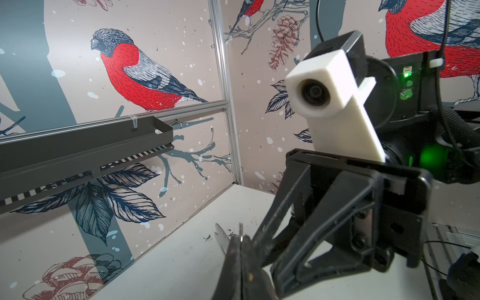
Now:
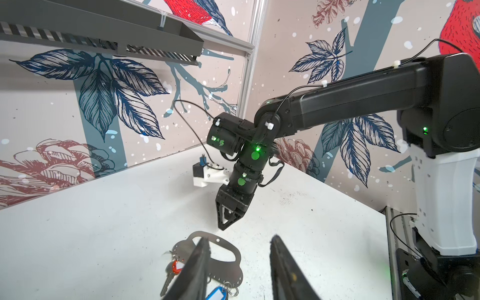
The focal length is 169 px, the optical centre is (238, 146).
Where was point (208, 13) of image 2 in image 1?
[178, 94]
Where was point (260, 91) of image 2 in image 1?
[246, 136]
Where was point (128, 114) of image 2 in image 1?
[124, 210]
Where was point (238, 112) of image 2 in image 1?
[233, 160]
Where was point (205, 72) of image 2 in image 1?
[189, 140]
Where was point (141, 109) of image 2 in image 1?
[135, 200]
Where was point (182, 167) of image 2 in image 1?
[186, 242]
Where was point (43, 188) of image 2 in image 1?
out of view
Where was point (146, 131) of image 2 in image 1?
[145, 217]
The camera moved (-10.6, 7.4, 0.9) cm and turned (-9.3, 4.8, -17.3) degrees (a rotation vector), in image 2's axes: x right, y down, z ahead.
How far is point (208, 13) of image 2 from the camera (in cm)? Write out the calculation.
Same point in image 1: (178, 94)
Lens distortion: small, but non-square pixels can throw off triangulation
Estimated depth ≈ 60.5 cm
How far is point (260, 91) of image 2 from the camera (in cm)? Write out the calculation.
Same point in image 1: (246, 136)
Lens distortion: small
Without the rotation = (246, 136) rotated by (9.3, -4.8, 17.3) degrees = (239, 109)
Parallax in x = 239 - 260 = -21 px
Pixels from centre = 239 - 238 = 1 px
Depth = (focal length × move right - pixels from centre × move ahead) / parallax = (169 × (-10.6) - 1 × 0.9) / (-21) = (-1791.4 - 0.9) / (-21) = -1792.3 / (-21) = 85.3 cm
